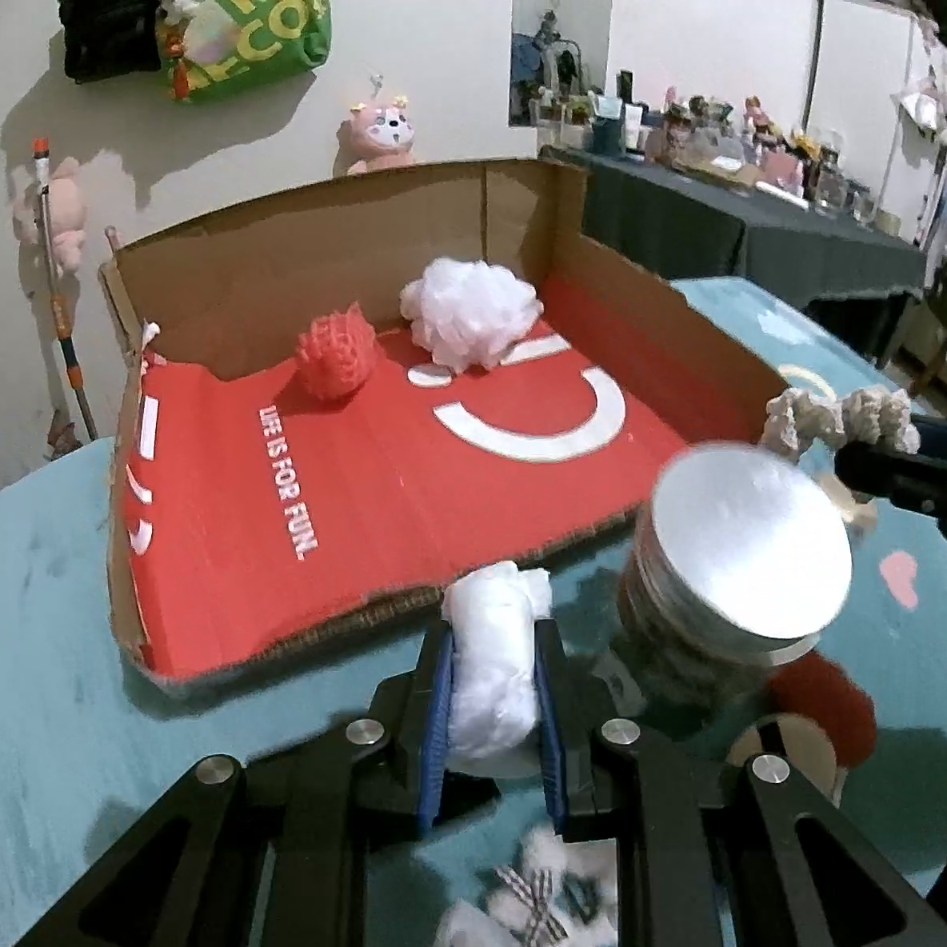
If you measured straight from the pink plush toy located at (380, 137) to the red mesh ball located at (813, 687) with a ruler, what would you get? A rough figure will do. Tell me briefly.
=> Looks like 1116 millimetres.
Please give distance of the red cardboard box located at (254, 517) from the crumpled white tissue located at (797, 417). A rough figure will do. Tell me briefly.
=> About 264 millimetres, straight-line.
